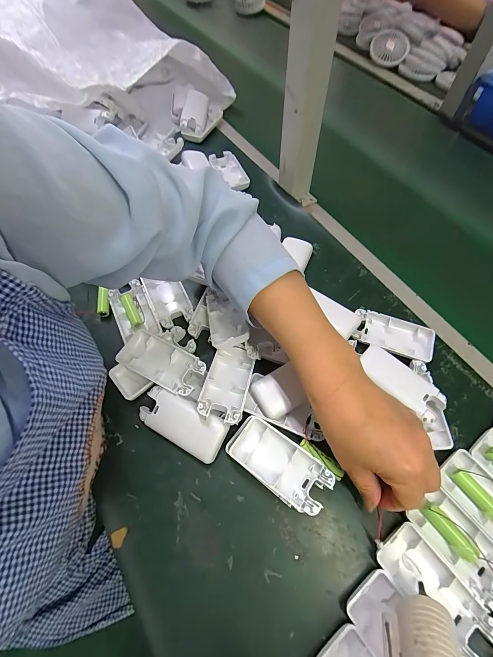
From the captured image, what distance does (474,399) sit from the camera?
13.38 inches

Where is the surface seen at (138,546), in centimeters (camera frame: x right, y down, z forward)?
(-9.6, 19.6, 28.6)

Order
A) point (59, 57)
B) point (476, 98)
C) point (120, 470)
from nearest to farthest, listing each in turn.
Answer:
point (120, 470), point (59, 57), point (476, 98)

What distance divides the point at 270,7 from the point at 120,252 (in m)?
1.134

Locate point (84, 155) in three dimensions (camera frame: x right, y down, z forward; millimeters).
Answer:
(-107, -114, 213)

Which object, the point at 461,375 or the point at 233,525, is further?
the point at 461,375

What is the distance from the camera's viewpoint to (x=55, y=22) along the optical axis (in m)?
0.592

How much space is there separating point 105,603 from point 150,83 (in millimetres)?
882

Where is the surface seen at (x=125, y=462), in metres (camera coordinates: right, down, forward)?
(-0.122, 0.136, 0.325)

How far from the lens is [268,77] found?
0.730 metres

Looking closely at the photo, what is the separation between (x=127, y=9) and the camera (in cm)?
68.1

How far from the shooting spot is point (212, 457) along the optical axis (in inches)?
12.28

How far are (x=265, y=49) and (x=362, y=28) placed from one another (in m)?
0.263

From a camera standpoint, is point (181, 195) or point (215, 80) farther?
point (215, 80)

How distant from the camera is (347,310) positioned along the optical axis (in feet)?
1.237

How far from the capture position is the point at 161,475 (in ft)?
1.040

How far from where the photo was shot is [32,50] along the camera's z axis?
21.58 inches

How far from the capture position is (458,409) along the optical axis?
337 millimetres

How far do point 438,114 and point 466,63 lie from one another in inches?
3.53

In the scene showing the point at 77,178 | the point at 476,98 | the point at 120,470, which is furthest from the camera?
the point at 476,98

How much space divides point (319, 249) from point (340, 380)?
0.858ft

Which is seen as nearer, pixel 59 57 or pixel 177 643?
pixel 177 643

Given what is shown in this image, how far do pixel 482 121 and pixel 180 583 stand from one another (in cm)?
88.3
